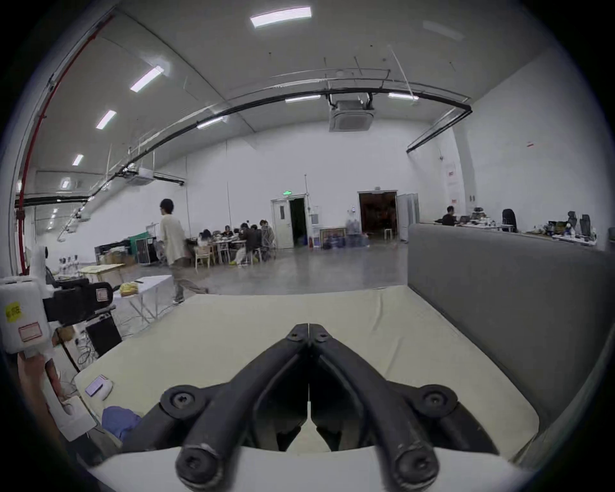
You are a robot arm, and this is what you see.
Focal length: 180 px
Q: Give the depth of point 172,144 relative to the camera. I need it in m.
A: 5.809 metres
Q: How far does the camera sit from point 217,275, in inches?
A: 165.9 inches
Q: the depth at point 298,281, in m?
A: 3.434 metres
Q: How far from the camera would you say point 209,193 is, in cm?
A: 739.1 centimetres
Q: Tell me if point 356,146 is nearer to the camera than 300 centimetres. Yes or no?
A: no
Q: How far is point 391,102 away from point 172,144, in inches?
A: 362.7 inches
